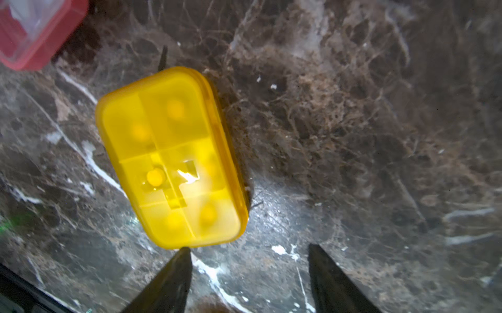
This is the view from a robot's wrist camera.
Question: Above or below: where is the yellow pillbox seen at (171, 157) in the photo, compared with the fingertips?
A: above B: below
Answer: A

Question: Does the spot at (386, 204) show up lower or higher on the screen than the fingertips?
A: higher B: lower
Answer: A

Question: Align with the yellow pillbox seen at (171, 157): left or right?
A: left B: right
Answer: A

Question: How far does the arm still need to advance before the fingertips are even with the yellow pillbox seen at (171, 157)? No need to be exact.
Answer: 3 centimetres

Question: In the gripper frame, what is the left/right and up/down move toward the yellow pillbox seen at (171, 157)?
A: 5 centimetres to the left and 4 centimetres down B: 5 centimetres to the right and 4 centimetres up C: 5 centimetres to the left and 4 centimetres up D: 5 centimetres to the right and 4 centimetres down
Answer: C

